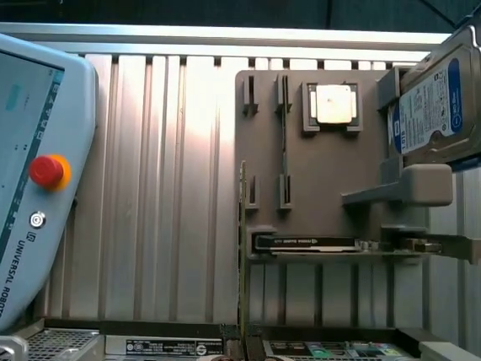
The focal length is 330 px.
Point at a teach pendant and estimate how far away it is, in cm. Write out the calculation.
Pixel: (8, 169)
Edge pixels: (26, 41), (26, 306)
Span in pixels = 306 - 41 = 265 px
True span: about 27.3 cm
Depth = focal length * true span / span in pixels = 330 * 27.3 / 265 = 34.0 cm
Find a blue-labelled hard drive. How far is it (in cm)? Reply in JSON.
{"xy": [436, 93], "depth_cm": 27.7}
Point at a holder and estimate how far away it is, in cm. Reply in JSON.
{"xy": [328, 169], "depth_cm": 36.5}
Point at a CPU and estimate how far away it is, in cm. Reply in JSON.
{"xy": [333, 105], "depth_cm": 35.6}
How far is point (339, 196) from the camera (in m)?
0.36
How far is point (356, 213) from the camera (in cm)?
36.2
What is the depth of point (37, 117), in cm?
34.1
